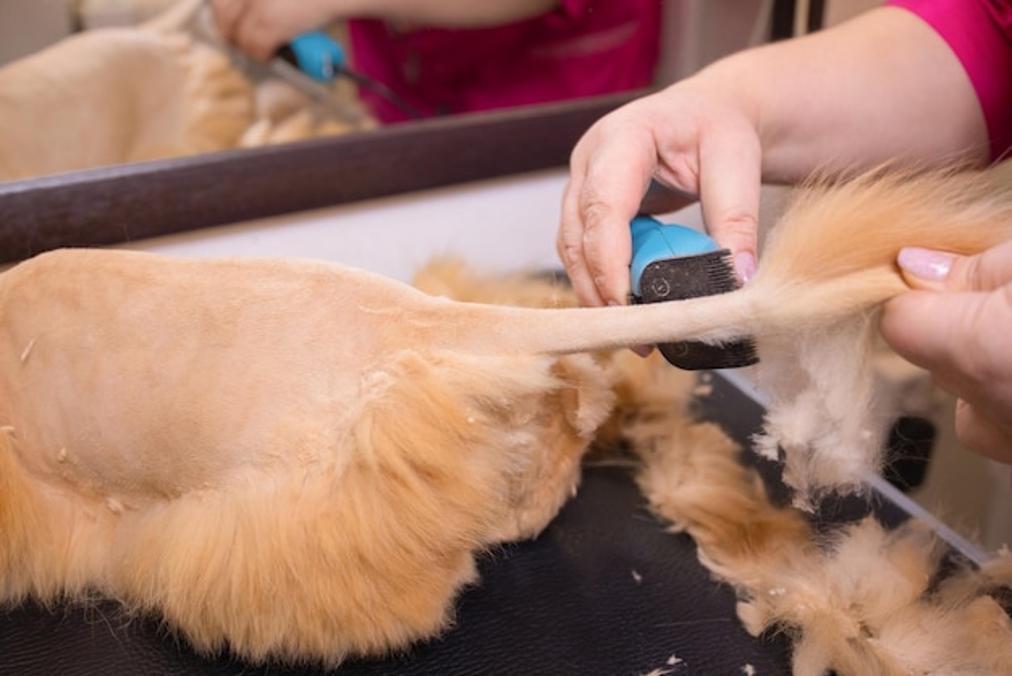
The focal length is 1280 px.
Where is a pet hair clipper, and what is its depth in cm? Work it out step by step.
Location: (683, 280)
Endpoints: (649, 217), (726, 367)
Span in pixels = sqrt((726 - 649)^2 + (367 - 217)^2) = 169 px
Physical span: about 7.5 cm
Distance = focal length * physical span / span in pixels = 1280 * 7.5 / 169 = 56.8 cm
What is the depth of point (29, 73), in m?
0.762
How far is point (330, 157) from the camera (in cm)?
83.4
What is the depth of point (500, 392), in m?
0.564
